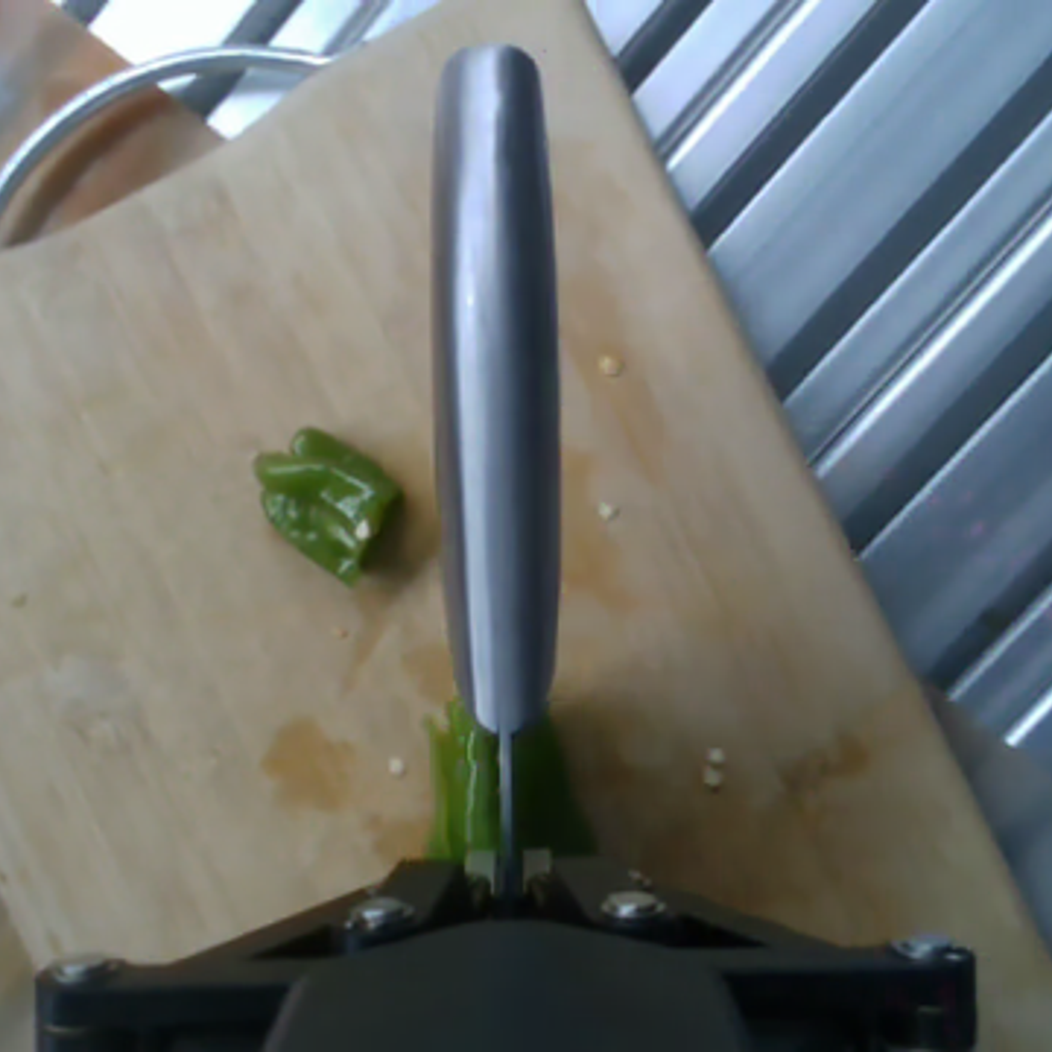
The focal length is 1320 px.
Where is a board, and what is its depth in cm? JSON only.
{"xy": [176, 696], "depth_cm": 33.8}
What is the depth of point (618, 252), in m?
0.317
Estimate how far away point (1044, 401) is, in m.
0.325
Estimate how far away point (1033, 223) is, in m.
0.323
